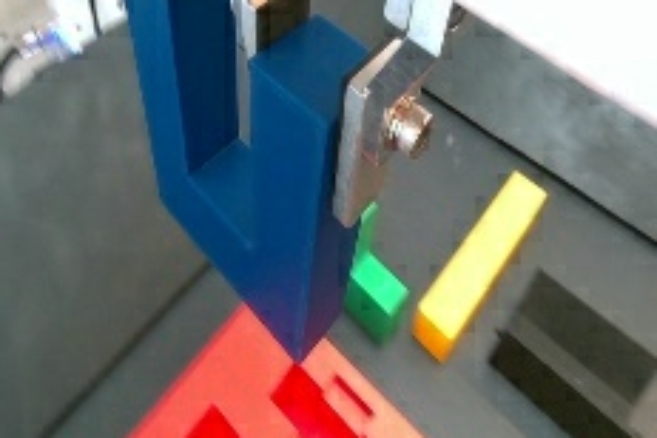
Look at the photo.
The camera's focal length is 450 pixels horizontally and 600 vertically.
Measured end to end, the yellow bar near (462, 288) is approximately 19.8 cm.
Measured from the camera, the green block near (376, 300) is 42.7 cm away.
